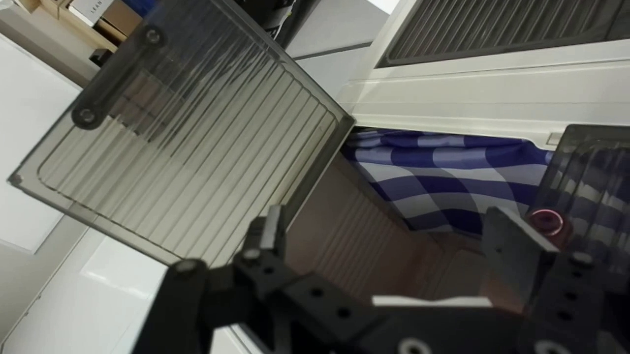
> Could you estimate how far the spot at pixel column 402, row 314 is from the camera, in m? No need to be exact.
Somewhere near 0.09 meters.
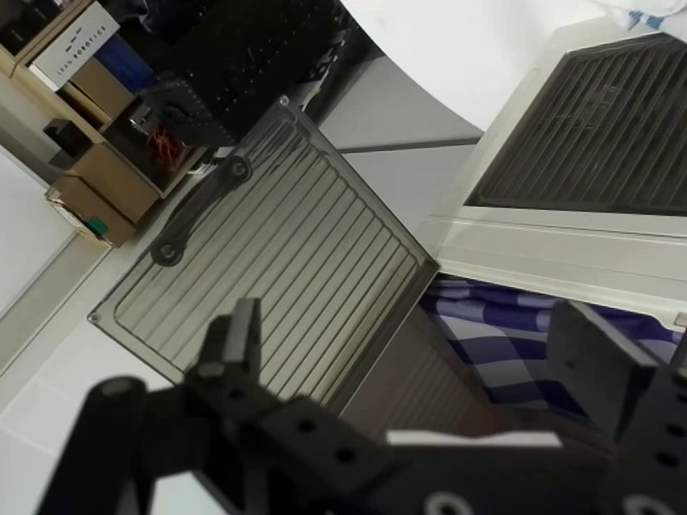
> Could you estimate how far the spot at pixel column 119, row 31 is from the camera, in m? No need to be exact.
Somewhere near 2.16 meters.
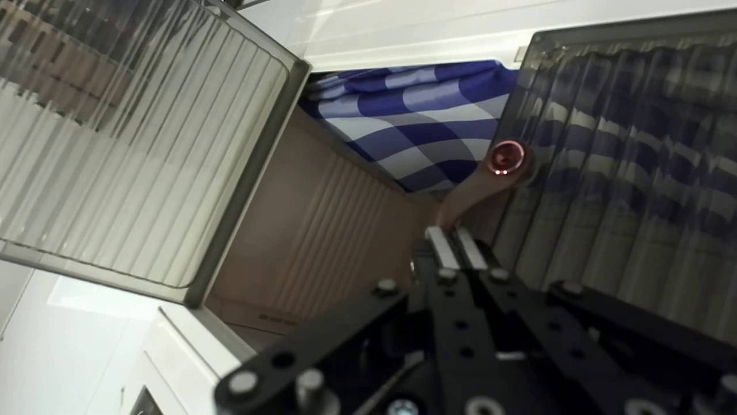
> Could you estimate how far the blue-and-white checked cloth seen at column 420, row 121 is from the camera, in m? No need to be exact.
Somewhere near 0.31 meters.
